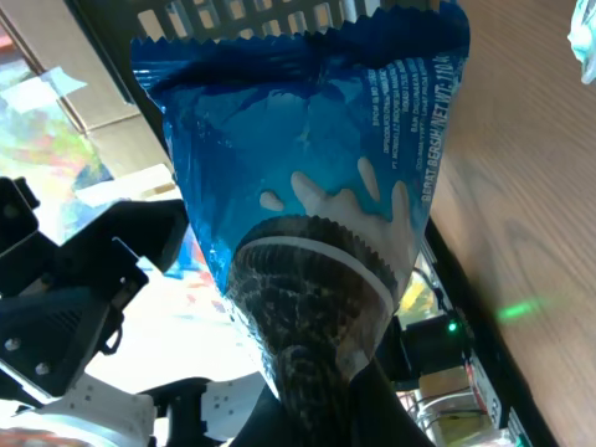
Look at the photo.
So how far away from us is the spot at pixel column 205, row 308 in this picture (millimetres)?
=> Around 1349 mm.
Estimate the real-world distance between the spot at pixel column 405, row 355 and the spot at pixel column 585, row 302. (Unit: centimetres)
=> About 27.6 cm apart.
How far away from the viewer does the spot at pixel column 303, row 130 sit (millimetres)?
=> 95 mm, roughly.
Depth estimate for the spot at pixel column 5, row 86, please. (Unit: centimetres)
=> Looks like 86.3 cm.
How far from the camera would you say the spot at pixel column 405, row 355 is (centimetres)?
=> About 48.4 cm from the camera.
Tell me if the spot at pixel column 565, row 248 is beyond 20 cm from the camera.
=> yep
